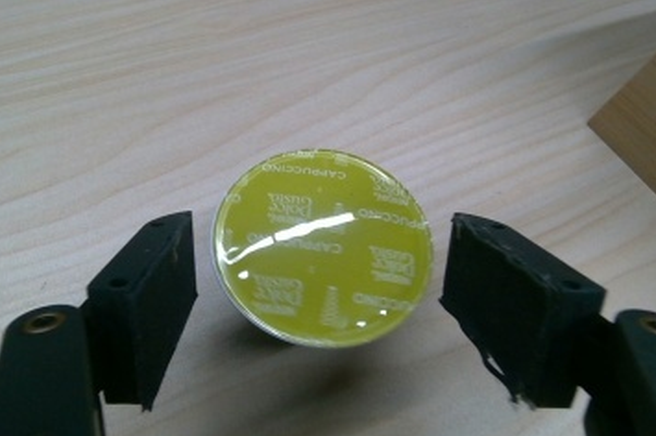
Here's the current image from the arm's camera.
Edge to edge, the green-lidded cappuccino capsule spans 4.6 cm.
